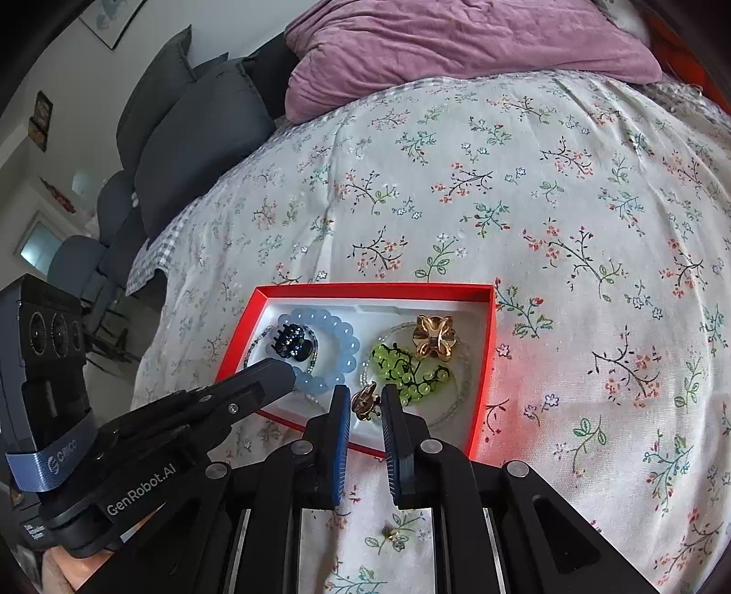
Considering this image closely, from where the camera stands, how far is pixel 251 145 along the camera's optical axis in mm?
598

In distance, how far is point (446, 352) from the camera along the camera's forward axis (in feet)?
0.450

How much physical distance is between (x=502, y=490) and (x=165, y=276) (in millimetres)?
900

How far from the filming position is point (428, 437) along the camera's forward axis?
0.085 meters

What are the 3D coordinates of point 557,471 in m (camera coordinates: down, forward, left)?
(0.081, 0.111, -0.103)

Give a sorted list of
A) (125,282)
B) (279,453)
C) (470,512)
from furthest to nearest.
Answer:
(125,282), (279,453), (470,512)

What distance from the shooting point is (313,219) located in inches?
12.22

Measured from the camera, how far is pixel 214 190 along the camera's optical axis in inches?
21.68

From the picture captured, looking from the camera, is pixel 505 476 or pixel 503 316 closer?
pixel 505 476

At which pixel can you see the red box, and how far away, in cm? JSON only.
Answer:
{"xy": [484, 366], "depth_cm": 11.4}

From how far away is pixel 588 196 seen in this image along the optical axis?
0.164 metres

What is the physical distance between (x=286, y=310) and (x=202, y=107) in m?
0.767

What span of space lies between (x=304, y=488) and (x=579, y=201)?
0.261 metres

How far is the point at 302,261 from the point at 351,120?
9.15 inches

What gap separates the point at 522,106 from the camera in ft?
0.685

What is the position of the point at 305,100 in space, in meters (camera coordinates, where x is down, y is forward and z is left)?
(-0.449, 0.432, 0.123)

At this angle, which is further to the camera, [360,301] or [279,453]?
[360,301]

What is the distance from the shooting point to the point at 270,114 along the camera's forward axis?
2.333 feet
